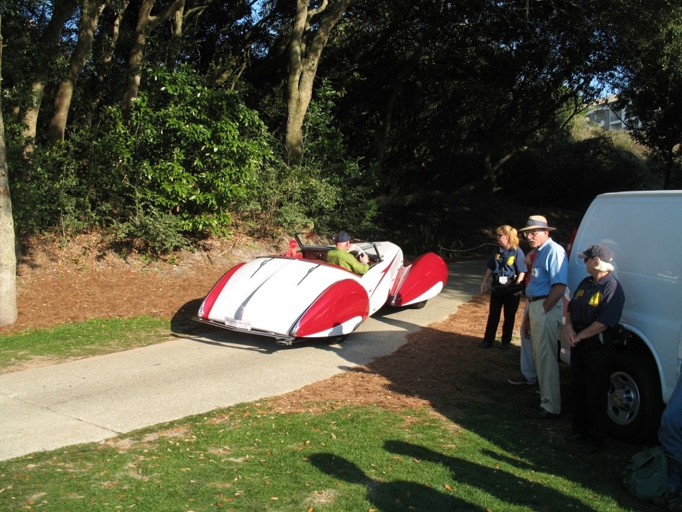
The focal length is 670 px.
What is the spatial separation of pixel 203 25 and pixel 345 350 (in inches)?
622

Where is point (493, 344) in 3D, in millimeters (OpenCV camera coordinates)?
(2141, 1239, 9391)

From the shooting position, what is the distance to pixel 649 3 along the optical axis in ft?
51.1

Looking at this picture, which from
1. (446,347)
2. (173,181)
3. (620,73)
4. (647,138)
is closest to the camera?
(446,347)

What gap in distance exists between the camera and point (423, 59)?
2116 centimetres

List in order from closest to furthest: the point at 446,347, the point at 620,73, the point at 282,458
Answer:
the point at 282,458 < the point at 446,347 < the point at 620,73

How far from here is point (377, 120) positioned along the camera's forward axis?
80.7 ft

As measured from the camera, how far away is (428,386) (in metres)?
7.41

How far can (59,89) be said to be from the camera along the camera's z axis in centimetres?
1392

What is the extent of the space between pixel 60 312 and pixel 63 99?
515cm

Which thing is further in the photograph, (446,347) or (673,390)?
(446,347)

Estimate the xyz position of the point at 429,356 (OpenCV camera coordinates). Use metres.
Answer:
(1.16, 1.31, 8.76)

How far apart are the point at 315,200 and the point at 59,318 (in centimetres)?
733

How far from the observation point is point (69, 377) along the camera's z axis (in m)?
7.58

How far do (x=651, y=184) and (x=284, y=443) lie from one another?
35.1 m

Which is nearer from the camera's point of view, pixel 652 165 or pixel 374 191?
pixel 374 191

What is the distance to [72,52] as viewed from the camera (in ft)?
49.1

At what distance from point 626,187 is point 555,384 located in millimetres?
30099

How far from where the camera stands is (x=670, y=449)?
4.65m

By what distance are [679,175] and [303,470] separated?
32.3 meters

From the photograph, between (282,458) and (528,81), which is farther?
(528,81)

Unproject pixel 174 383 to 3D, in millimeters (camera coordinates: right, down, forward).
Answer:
(-1855, 1417, 7422)

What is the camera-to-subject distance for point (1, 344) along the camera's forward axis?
29.4 feet
